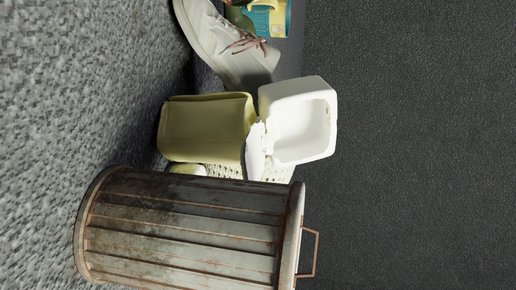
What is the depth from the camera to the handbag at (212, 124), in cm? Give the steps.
Edge pixels: (159, 121), (254, 121)
Real size across the line of sight ≈ 12.9 cm
Apparent size = 254 - 159 = 95 px
Focal length ≈ 370 px
Distance from the camera = focal length * real size / apparent size = 370 * 12.9 / 95 = 50.2 cm
